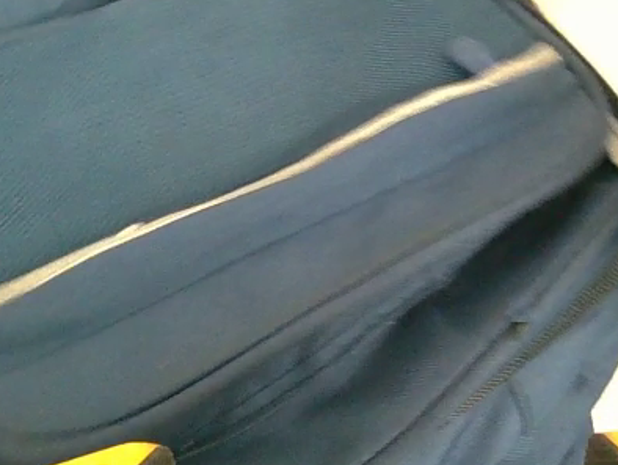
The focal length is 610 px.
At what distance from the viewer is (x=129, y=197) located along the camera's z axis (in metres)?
0.203

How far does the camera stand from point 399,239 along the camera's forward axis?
0.184m

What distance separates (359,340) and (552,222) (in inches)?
3.00

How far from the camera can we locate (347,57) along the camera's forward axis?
246 millimetres

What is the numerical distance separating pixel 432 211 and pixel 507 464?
0.275 feet

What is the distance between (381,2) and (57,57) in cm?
13.0

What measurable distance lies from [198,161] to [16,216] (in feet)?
0.190

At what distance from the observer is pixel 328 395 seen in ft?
0.571

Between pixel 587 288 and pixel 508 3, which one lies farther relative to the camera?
pixel 508 3

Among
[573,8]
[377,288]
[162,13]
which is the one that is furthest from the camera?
[573,8]

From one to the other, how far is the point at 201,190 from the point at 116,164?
0.028 metres

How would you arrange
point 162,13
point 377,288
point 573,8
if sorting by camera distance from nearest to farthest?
point 377,288 < point 162,13 < point 573,8

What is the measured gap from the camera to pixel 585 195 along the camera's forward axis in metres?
0.200

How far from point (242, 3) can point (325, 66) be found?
0.134ft

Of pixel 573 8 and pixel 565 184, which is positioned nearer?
pixel 565 184

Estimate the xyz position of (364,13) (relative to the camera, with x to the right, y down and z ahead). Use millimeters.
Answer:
(24, -92, 256)

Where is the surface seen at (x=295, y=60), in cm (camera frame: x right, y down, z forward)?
(-0.5, -6.7, 24.0)

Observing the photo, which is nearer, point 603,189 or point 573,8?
point 603,189

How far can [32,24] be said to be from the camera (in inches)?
9.07

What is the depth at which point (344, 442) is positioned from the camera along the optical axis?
163mm

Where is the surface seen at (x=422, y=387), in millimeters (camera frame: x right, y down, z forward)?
(32, 43, 169)

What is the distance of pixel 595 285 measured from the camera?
0.605 feet

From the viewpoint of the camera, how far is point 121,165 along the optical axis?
0.206 m
